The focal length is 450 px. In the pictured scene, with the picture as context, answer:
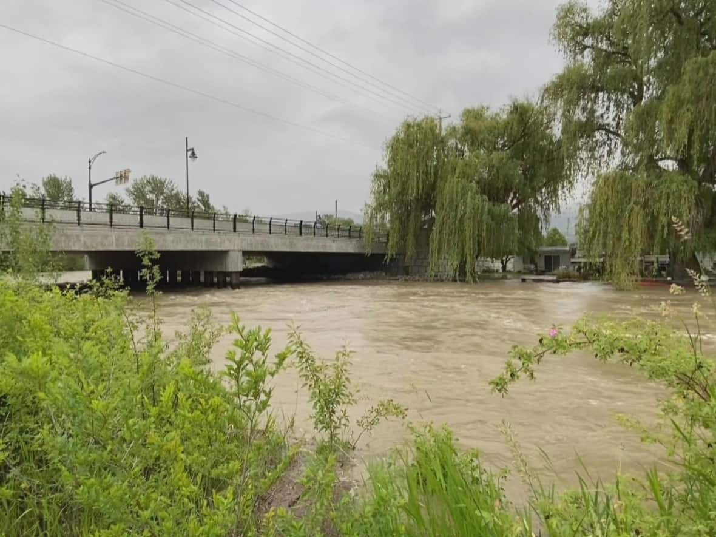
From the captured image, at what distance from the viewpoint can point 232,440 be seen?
2.23 metres

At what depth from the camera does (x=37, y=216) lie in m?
8.41

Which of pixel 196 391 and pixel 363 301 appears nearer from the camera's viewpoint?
pixel 196 391

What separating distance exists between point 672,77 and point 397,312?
1285 cm

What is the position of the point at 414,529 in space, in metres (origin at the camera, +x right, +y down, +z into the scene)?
(0.24, 1.09, 1.90)

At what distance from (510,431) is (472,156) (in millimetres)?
19521

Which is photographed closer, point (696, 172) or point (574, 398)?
point (574, 398)

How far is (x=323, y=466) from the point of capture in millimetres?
2043

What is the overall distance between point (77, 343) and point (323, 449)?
1706 mm

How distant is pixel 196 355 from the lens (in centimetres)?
370

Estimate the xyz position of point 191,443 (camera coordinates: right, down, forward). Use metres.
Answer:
(-0.59, 0.62, 1.60)

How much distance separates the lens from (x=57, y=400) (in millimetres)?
1404

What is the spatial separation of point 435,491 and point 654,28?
1896 cm

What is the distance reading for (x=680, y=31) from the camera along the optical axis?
1546 centimetres

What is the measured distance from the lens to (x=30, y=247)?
19.3ft

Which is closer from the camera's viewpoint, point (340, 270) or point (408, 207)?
point (408, 207)

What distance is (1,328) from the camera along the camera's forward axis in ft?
7.91

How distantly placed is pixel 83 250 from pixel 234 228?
25.5 ft

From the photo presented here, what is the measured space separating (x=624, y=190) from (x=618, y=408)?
13.5m

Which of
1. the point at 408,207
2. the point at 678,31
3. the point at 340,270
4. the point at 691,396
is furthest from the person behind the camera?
the point at 340,270

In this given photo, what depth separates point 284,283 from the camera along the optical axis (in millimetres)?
25438

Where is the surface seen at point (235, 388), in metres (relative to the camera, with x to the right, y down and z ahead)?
(-0.42, 0.42, 1.57)

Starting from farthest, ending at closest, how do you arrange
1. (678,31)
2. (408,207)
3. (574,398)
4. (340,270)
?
(340,270) > (408,207) > (678,31) > (574,398)
